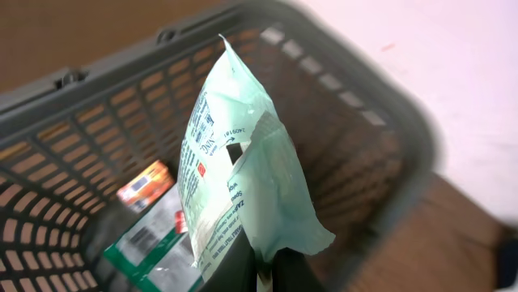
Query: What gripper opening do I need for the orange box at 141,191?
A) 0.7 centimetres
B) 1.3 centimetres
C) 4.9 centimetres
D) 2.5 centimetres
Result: C
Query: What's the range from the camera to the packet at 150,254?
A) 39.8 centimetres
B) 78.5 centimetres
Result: A
